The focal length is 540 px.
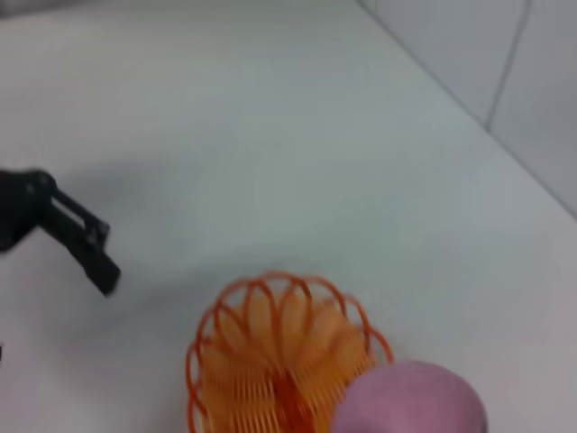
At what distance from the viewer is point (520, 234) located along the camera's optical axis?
44.4 centimetres

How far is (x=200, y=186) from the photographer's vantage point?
47.7cm

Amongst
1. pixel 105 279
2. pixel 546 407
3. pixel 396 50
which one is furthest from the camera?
pixel 396 50

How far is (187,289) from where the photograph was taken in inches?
16.07

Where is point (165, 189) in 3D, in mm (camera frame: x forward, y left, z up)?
(473, 112, 24)

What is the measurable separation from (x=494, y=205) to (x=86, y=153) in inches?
14.33

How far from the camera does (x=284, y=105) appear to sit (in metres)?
0.548

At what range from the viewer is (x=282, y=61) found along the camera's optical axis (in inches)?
23.38

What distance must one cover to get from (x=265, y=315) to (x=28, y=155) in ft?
0.918

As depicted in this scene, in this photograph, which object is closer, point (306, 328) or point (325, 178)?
point (306, 328)

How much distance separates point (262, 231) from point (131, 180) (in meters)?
0.130

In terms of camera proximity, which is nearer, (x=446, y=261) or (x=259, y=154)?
(x=446, y=261)

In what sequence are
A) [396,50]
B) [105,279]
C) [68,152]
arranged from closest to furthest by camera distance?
[105,279], [68,152], [396,50]

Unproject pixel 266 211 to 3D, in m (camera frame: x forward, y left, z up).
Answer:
(0.459, 0.024, 0.005)

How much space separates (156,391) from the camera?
35.7 centimetres

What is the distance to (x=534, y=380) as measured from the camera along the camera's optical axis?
364 millimetres

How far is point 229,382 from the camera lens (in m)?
0.350

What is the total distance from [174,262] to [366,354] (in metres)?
0.163

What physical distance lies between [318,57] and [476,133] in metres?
0.191

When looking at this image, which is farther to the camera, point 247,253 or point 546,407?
point 247,253

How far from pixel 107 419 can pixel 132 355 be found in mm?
43

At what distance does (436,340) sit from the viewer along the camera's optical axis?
1.257 feet

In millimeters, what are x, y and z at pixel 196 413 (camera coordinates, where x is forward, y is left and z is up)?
(348, 62, -124)
